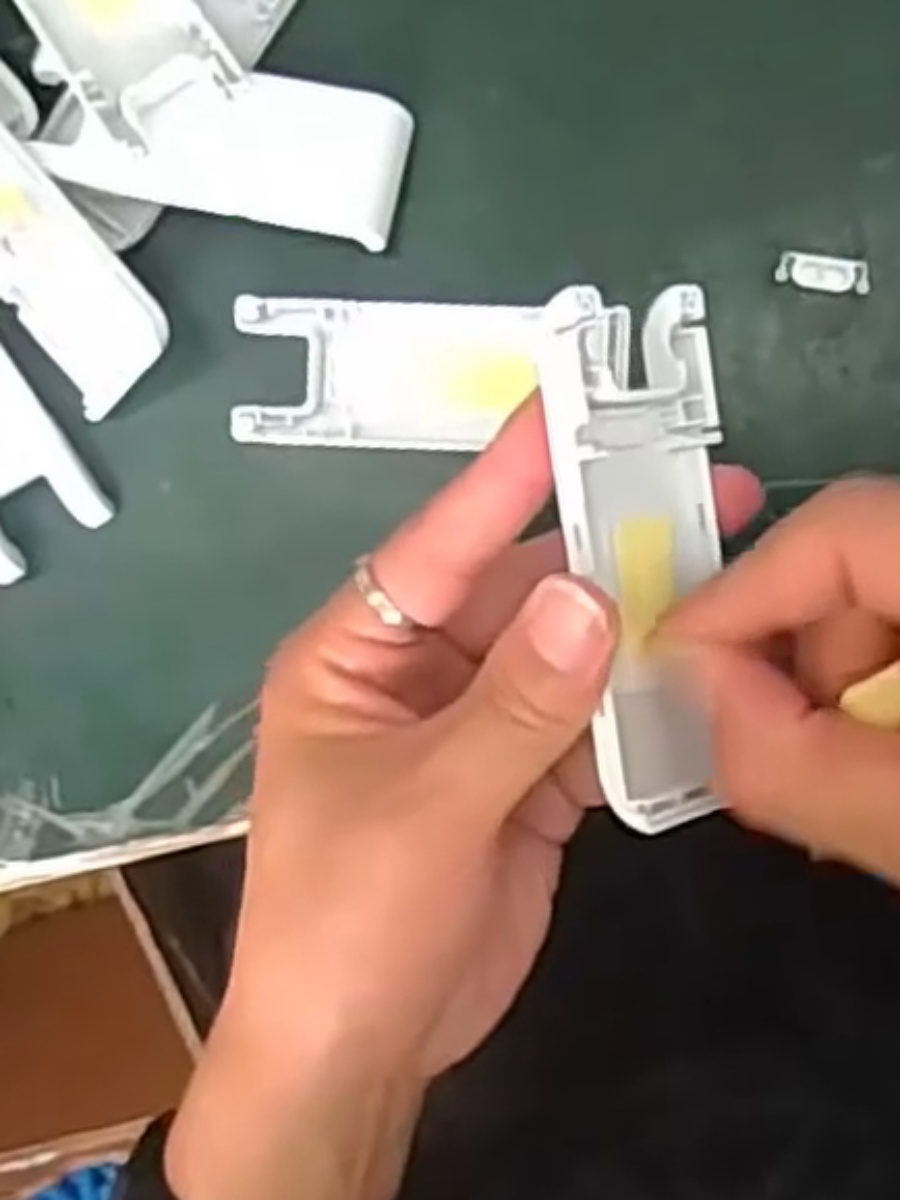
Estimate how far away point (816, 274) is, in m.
0.357
